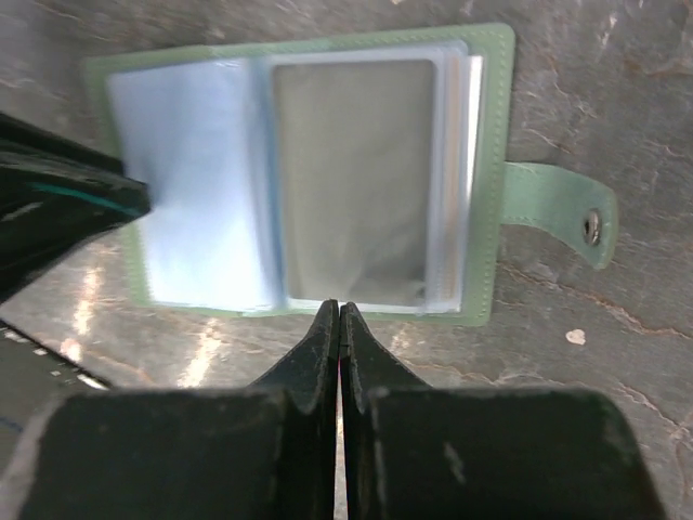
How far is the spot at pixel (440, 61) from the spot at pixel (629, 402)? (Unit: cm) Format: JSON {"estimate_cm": 14.7}
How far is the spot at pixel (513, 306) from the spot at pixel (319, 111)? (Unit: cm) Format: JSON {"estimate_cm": 10.3}
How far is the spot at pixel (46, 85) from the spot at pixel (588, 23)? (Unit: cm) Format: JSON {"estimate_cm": 20.4}
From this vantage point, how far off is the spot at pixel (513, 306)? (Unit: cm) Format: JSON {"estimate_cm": 16.2}
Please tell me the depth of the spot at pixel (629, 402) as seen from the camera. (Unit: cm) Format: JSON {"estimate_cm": 16.4}
